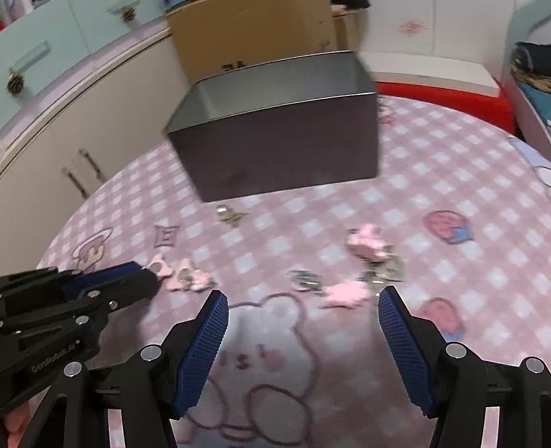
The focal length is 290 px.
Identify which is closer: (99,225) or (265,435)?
(265,435)

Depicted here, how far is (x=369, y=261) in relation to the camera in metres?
0.158

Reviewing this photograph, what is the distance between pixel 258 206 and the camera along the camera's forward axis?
20.8cm

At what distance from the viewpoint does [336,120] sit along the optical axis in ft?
0.542

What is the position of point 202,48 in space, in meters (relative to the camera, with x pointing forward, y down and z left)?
(0.760, -0.546, 0.239)

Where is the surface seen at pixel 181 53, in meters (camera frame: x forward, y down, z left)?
(0.800, -0.562, 0.322)

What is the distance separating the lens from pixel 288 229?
188 millimetres

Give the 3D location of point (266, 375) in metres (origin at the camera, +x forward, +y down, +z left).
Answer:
(0.131, 0.076, 0.006)

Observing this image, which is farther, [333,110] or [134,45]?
[134,45]

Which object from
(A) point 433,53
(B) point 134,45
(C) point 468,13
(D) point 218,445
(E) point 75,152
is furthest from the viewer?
(A) point 433,53

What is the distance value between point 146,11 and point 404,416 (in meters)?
1.164

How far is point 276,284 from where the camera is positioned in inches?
6.46

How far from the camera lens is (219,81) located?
0.233 m

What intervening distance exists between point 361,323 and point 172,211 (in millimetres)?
171

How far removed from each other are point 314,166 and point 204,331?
5.39 inches

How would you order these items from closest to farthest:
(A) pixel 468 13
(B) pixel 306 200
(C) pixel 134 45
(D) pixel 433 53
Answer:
(B) pixel 306 200 < (C) pixel 134 45 < (A) pixel 468 13 < (D) pixel 433 53

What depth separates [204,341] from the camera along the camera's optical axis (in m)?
0.091

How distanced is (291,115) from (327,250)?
84 mm

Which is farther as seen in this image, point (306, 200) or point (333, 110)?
point (306, 200)

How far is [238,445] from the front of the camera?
0.360 ft

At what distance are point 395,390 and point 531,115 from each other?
1166 millimetres

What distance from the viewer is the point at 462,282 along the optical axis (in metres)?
0.133

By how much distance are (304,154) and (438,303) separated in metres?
0.124
